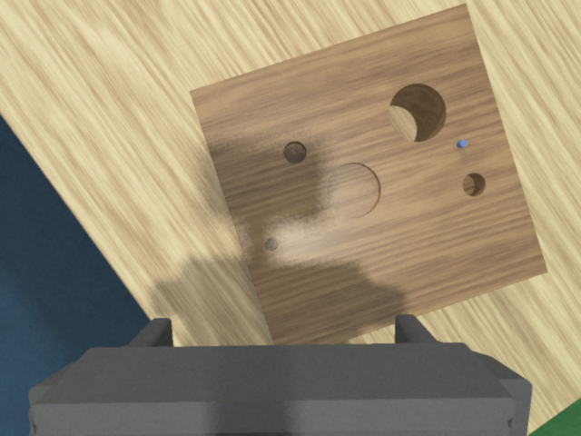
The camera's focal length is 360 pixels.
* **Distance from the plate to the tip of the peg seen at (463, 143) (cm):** 0.6 centimeters
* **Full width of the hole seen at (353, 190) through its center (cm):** 4.1 centimeters
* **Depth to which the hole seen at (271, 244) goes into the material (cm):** 0.5 centimeters
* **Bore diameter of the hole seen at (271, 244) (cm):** 0.9 centimeters
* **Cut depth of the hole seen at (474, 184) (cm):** 1.5 centimeters
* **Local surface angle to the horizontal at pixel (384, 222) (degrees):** 0 degrees
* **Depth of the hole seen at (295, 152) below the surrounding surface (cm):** 1.0 centimeters
